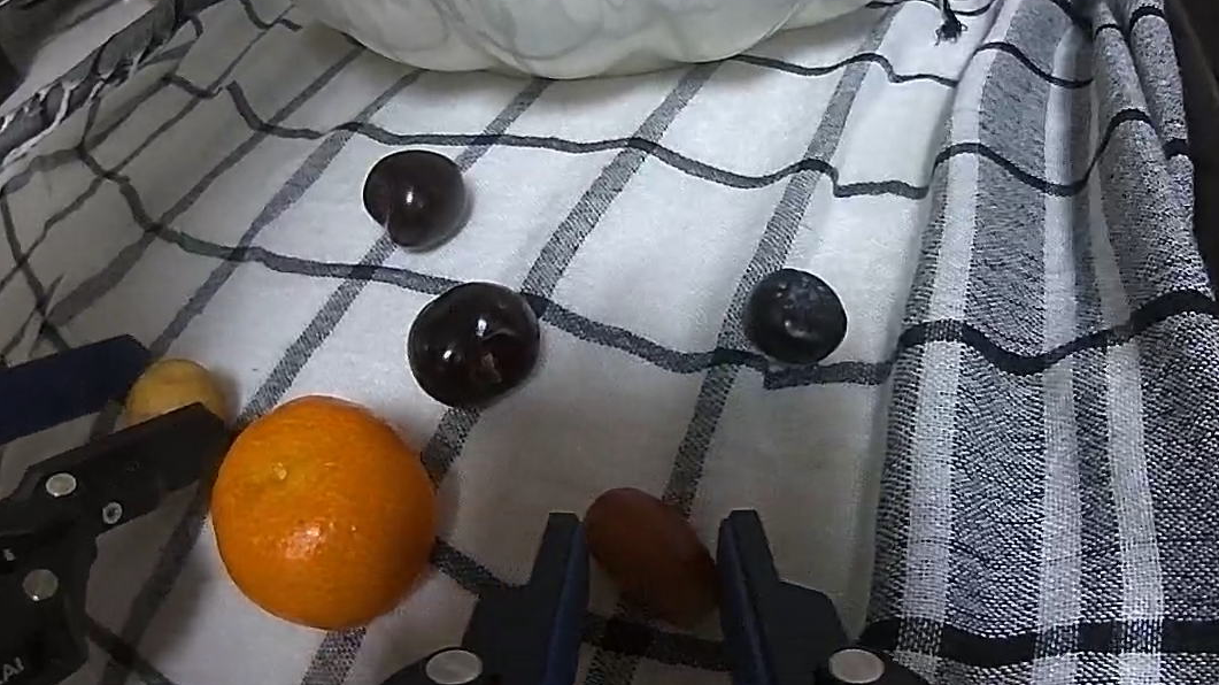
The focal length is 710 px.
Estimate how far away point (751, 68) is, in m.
0.222
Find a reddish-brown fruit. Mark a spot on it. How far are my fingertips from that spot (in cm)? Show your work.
Where the fingertips would meet: at (657, 536), depth ≈ 12.9 cm
Reddish-brown fruit: at (650, 554), depth ≈ 12.0 cm
Ahead = object depth − fingertip depth = 12.0 − 12.9 = -0.9 cm
Right of the fingertips ≈ -0.1 cm
Down from the fingertips ≈ 0.1 cm
Total distance = √(ahead² + right² + down²) = √((-0.9)² + (-0.1)² + 0.1²) = 0.9 cm
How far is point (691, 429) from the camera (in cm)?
14.5
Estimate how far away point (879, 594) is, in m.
0.110
